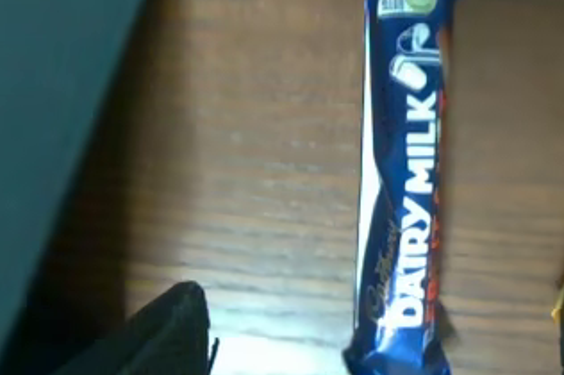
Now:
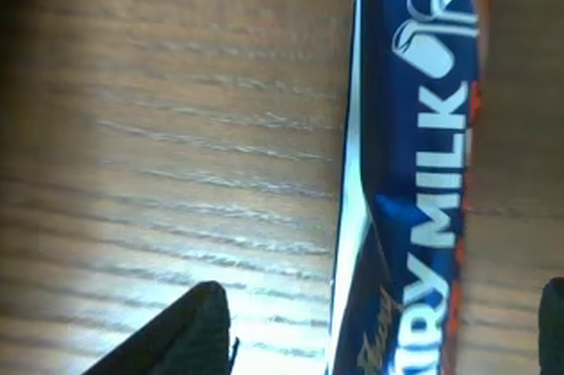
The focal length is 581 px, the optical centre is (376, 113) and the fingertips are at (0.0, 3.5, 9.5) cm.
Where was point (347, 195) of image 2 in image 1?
[364, 168]
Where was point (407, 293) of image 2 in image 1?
[404, 221]
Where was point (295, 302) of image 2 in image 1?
[332, 244]
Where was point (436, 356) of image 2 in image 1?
[425, 261]
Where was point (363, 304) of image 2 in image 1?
[378, 233]
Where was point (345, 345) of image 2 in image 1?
[367, 261]
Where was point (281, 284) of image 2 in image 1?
[322, 232]
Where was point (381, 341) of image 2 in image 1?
[389, 253]
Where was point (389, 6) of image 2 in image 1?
[386, 46]
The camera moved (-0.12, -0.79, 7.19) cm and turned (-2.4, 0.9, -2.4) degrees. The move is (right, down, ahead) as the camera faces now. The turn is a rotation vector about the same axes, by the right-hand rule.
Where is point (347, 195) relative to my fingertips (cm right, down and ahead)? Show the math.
In image 1: (364, 168)
Lens distortion: small
With the camera's turn undone = (364, 168) rotated by (2.4, -0.9, 2.4) degrees = (353, 143)
Parallax in y = 143 - 195 = -52 px
Pixels from centre = 143 - 113 = 30 px
Depth = (focal length × move down - pixels from centre × move ahead) / parallax = (581 × (-0.79) - 30 × 7.19) / (-52) = (-458.99 - 215.7) / (-52) = -674.69 / (-52) = 13.0 cm
Right of the camera = (x - centre x) × depth / focal length = (347 - 376) × 13.0 / 581 = -0.6 cm
Down from the camera = (y - centre y) × depth / focal length = (195 - 113) × 13.0 / 581 = 1.8 cm
From the fingertips = (right, down, depth) - fingertips = (-0.6, 1.8, 13.0) - (0.0, 3.5, 9.5) = (-0.6, -1.7, 3.5) cm
Between the fingers? no
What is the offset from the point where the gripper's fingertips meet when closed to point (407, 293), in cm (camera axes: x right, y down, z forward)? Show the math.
In image 1: (404, 221)
Lens distortion: small
With the camera's turn undone = (404, 221) rotated by (2.4, -0.9, 2.4) degrees = (391, 197)
Parallax in y = 197 - 293 = -96 px
Pixels from centre = 197 - 113 = 84 px
Depth = (focal length × move down - pixels from centre × move ahead) / parallax = (581 × (-0.79) - 84 × 7.19) / (-96) = (-458.99 - 603.96) / (-96) = -1062.95 / (-96) = 11.1 cm
Right of the camera = (x - centre x) × depth / focal length = (407 - 376) × 11.1 / 581 = 0.6 cm
Down from the camera = (y - centre y) × depth / focal length = (293 - 113) × 11.1 / 581 = 3.4 cm
From the fingertips = (right, down, depth) - fingertips = (0.6, 3.4, 11.1) - (0.0, 3.5, 9.5) = (0.6, -0.1, 1.6) cm
Between the fingers? maybe
